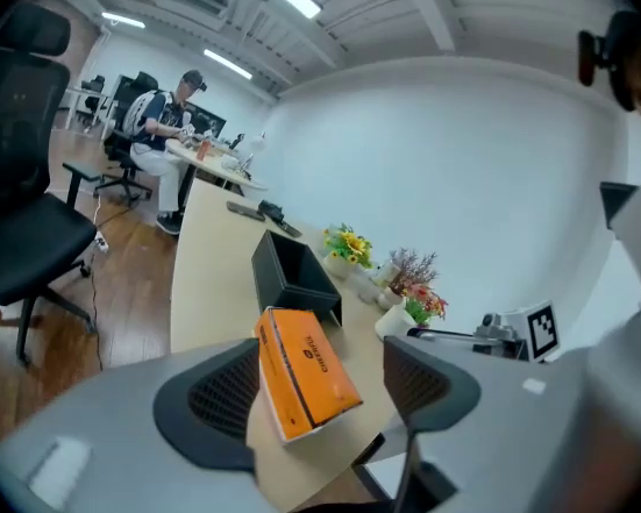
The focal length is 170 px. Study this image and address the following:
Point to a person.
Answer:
[162, 126]

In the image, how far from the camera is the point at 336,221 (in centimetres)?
148.2

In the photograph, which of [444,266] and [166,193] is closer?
[444,266]

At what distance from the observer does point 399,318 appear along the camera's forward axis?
443mm

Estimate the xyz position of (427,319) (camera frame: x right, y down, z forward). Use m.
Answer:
(0.357, 0.211, 0.515)

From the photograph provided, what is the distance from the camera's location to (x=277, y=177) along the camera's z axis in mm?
2410

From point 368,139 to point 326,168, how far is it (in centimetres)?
51.0

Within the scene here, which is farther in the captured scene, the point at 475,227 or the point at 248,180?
the point at 248,180

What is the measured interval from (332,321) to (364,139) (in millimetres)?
1631

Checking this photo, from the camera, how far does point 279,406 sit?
158 mm

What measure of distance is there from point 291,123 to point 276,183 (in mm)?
1184

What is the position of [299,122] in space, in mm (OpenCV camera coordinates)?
(-328, -2080, 2333)

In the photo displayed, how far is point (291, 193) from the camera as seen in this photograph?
205.9 cm

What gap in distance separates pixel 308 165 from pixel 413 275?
181.0 cm

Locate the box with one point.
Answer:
[306,370]

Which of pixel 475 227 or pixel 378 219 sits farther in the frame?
pixel 378 219

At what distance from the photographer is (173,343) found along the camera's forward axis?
0.169m

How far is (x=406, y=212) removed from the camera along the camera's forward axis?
1.071 metres

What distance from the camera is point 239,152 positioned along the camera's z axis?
3814 mm
